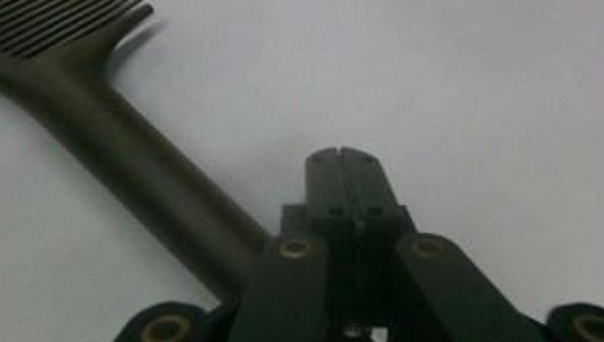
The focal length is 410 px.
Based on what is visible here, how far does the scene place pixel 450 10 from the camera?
15.3 cm

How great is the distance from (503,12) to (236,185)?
126 millimetres

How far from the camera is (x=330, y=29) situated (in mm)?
139

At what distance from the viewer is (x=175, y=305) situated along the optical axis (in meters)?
0.06

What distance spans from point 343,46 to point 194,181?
0.08 metres

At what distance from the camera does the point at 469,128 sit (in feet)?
0.45

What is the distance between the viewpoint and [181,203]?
8.3 centimetres

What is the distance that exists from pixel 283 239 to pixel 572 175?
11.7 centimetres

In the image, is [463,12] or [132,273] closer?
[132,273]

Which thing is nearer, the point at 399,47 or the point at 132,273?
the point at 132,273

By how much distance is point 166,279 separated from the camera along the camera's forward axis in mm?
103

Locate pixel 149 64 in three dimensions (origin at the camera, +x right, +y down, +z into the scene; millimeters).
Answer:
(-46, -32, 121)

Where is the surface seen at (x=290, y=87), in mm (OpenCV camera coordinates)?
(-4, -27, 129)

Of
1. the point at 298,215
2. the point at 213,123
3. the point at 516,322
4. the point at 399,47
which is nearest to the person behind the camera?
the point at 516,322

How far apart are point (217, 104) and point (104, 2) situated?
39mm

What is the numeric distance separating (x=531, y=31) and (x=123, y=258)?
165 mm

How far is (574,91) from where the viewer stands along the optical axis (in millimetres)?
152

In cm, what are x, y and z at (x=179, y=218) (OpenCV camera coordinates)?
(-2.5, 1.0, 8.2)

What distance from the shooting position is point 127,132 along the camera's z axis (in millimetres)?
95

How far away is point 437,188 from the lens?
128mm

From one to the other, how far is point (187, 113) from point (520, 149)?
0.11 metres

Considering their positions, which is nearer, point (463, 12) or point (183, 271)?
point (183, 271)

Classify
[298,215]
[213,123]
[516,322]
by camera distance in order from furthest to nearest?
[213,123]
[298,215]
[516,322]
